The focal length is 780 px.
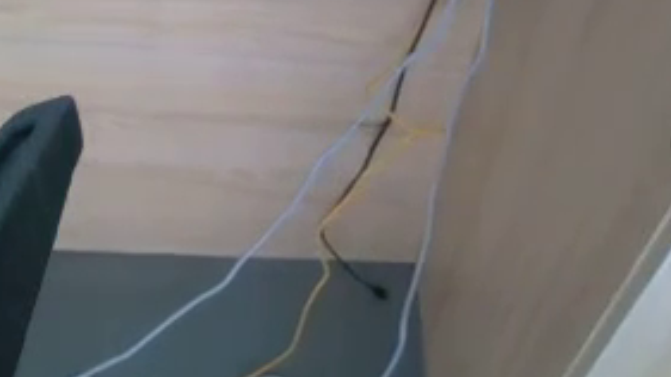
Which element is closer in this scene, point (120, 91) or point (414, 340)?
point (120, 91)

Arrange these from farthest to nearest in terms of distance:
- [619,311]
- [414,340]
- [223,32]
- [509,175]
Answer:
1. [414,340]
2. [223,32]
3. [509,175]
4. [619,311]

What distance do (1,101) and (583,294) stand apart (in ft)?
2.66

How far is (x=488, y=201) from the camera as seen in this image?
0.93m

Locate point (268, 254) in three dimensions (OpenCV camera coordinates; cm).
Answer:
(-11.0, 10.9, 133.0)

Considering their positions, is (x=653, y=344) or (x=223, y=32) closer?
(x=653, y=344)

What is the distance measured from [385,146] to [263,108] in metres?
0.19

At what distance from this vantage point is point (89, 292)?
1278mm

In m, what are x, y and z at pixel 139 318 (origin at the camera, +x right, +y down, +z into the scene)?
(-0.305, 0.203, 1.253)

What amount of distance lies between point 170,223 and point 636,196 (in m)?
0.85

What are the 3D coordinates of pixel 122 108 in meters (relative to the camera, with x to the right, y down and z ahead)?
(-0.290, -0.109, 1.085)

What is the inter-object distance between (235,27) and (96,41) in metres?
0.18

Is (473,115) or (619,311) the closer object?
(619,311)

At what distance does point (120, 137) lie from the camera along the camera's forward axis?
112.6 centimetres

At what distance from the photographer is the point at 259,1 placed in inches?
37.55

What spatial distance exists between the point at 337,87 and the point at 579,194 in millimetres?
458

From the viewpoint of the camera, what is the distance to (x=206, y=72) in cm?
103.7

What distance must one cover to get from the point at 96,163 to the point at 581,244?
29.85 inches

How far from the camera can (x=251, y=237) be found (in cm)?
130.4

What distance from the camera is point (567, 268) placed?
2.271ft

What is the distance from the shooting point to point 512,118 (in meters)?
0.86

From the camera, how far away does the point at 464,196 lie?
3.436ft

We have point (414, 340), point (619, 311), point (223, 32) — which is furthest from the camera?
point (414, 340)
